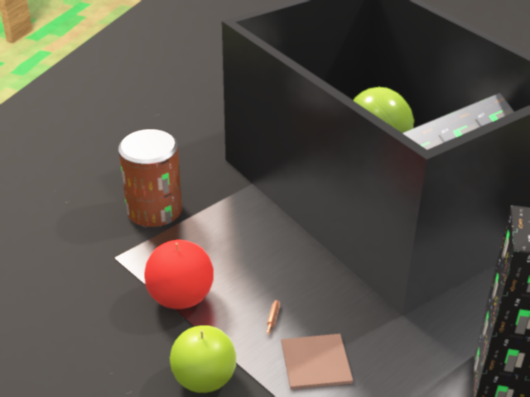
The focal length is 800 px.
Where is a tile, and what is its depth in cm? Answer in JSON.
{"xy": [315, 361], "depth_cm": 86.7}
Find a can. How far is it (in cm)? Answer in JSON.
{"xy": [151, 178], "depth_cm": 100.1}
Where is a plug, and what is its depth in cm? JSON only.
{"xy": [272, 315], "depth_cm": 91.5}
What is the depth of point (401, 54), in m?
1.15
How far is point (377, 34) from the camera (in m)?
1.18
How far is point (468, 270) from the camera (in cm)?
96.7
